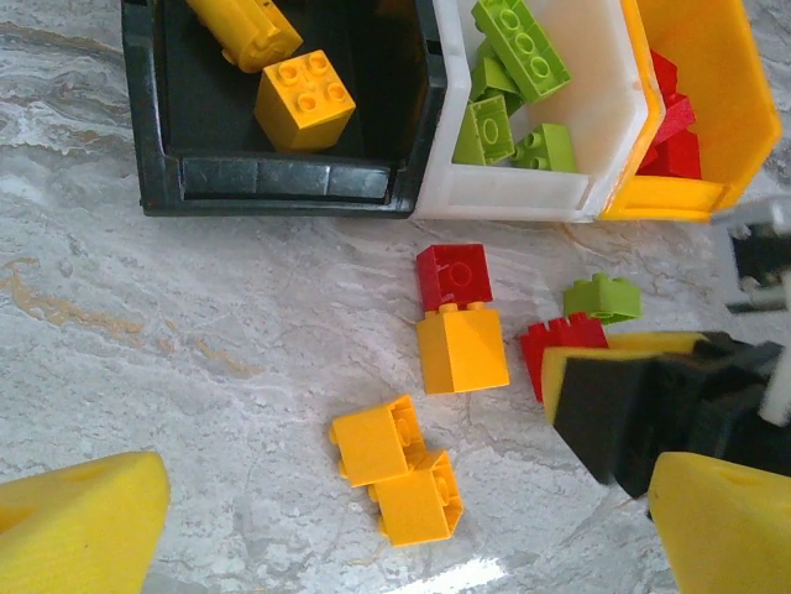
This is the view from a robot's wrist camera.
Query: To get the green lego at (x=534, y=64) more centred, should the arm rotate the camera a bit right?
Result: Yes.
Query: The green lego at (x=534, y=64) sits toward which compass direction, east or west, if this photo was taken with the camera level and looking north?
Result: East.
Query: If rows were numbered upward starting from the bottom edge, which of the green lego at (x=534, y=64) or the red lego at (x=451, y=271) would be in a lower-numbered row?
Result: The red lego.
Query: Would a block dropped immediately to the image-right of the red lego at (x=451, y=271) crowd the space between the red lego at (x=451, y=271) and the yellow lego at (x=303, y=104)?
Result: No.
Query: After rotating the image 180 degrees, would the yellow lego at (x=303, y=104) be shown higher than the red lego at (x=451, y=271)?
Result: No.
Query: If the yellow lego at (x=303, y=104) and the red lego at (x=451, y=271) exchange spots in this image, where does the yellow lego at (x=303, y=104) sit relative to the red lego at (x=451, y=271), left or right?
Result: Right.
